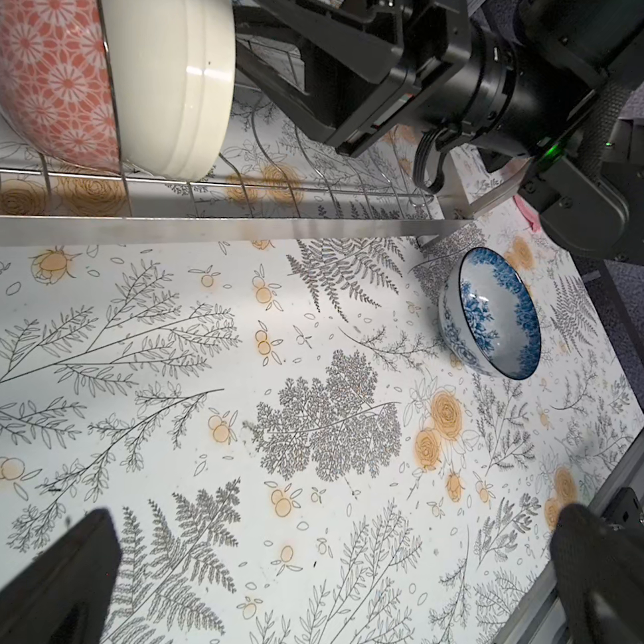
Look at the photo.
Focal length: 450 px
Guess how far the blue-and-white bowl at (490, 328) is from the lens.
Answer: Roughly 455 mm from the viewpoint.
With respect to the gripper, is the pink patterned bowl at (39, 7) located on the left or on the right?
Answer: It's left for the pink patterned bowl at (39, 7).
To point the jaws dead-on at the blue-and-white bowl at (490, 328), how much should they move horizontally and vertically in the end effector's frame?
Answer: It's 163 mm to the right and 165 mm down.
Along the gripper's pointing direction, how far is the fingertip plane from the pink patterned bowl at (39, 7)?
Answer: Roughly 129 mm ahead of the tips.
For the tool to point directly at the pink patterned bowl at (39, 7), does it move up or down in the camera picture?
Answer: Needs to go up.
